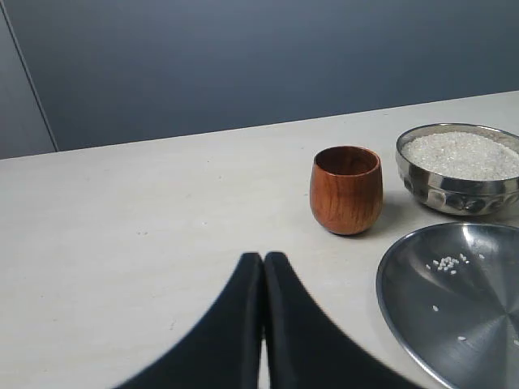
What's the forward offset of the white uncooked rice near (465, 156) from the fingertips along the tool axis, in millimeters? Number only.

316

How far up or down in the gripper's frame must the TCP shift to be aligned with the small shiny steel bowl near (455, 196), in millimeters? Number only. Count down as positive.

83

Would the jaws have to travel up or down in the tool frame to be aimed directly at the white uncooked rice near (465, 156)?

down

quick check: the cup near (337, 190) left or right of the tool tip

right

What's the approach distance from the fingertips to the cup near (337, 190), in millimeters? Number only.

251

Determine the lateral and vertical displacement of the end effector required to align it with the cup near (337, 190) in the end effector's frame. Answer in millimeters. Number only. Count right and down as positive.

[74, 75]

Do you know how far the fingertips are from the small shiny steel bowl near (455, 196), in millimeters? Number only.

328

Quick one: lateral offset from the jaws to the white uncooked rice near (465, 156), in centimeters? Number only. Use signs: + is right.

22.3

